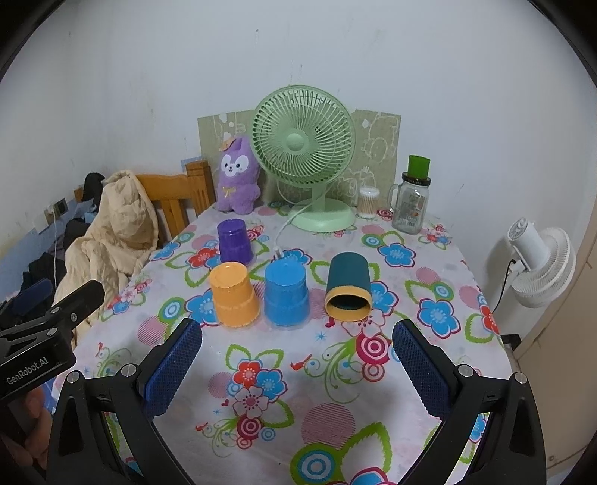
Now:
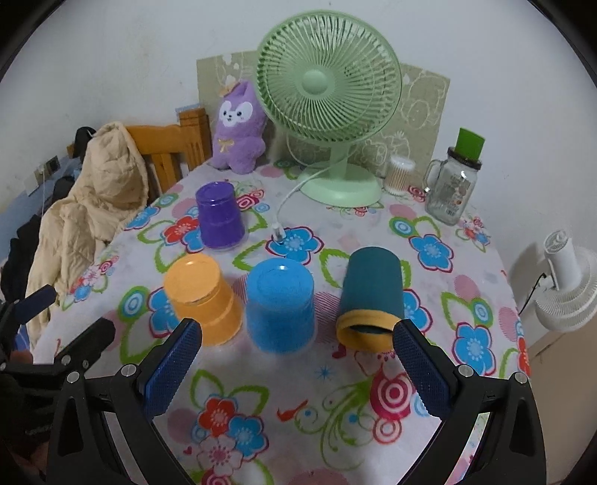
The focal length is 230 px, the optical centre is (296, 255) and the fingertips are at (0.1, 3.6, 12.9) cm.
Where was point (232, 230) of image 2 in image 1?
[245, 253]
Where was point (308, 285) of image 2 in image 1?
[305, 277]
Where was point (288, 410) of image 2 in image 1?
[299, 362]
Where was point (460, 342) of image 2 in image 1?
[424, 312]
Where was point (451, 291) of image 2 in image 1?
[413, 279]
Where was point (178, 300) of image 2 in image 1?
[222, 287]
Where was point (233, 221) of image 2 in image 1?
[245, 246]
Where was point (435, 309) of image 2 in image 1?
[400, 291]
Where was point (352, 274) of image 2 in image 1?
[332, 270]
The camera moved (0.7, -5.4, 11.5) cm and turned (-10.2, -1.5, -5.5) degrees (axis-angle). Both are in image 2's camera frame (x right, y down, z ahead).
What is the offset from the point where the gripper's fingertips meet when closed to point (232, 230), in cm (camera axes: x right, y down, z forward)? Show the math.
In image 1: (245, 253)
Lens distortion: small
Without the rotation = (245, 253) rotated by (10.2, 1.5, 5.5) degrees = (253, 207)
Shift in y = 207 − 230 = -23 px
Pixels from centre = 207 − 255 = -48 px
Depth = (focal length × move down − pixels from centre × move ahead) ÷ shift = (230 × (-5.4) − (-48) × 11.5) ÷ (-23) = (-1242 − (-552)) ÷ (-23) = -690 ÷ (-23) = 30.0 cm
Right of the camera ≈ -8.6 cm
Down from the camera ≈ -3.3 cm
From the fingertips = (right, down, depth) − fingertips = (-8.6, -3.3, 30.0) − (0.1, 3.6, 12.9) = (-8.7, -6.9, 17.1) cm
Is that point where the fingertips would close? no
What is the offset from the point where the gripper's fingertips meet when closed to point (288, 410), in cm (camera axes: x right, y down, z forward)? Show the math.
In image 1: (299, 362)
Lens distortion: too large to triangulate
Depth ≈ 17.3 cm
Right of the camera ≈ -0.7 cm
Down from the camera ≈ 14.0 cm
From the fingertips = (right, down, depth) − fingertips = (-0.7, 14.0, 17.3) − (0.1, 3.6, 12.9) = (-0.8, 10.4, 4.4) cm
Is that point where the fingertips would close? no
